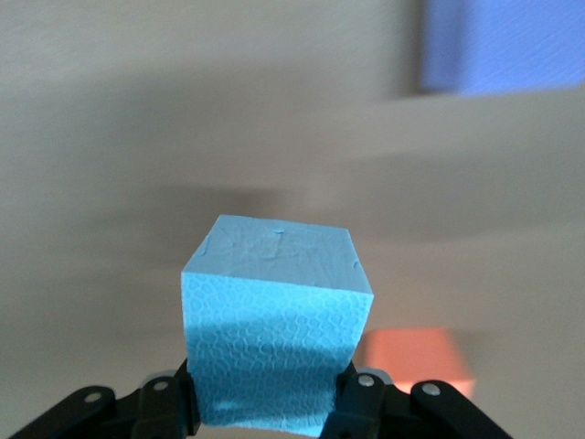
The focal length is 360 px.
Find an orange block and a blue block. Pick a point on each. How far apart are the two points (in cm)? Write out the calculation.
Orange block: at (415, 356), depth ≈ 29.9 cm
Blue block: at (277, 292), depth ≈ 10.6 cm
Gap in the image plane ≈ 14.3 cm
Depth gap = 29.9 - 10.6 = 19.3 cm
Distance = √(gap in the image plane² + depth gap²) = √(14.3² + 19.3²) = 24.0 cm
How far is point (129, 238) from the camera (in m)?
0.277
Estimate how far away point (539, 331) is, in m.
0.317
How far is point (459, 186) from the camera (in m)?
0.256
